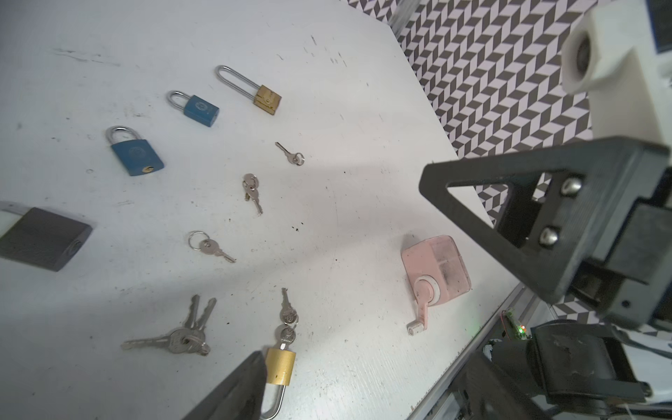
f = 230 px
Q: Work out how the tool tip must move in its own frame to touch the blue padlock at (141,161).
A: Estimate: 18.1 centimetres to the left, 4.9 centimetres up and 13.9 centimetres forward.
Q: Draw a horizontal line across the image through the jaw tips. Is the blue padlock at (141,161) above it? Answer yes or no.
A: Yes.
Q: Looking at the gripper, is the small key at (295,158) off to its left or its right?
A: left
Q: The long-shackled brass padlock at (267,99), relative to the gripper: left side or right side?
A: Left, as far as I can tell.
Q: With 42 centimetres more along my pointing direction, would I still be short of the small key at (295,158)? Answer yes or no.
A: no
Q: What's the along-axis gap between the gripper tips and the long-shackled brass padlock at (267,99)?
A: 26.8 centimetres more.
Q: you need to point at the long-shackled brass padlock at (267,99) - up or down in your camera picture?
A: Camera frame says up.
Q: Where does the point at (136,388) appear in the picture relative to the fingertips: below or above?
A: The point at (136,388) appears below the fingertips in the picture.
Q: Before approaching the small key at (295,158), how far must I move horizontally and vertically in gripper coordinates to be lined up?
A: The alignment correction needed for the small key at (295,158) in the end effector's frame is 8.0 centimetres to the left and 3.2 centimetres up.
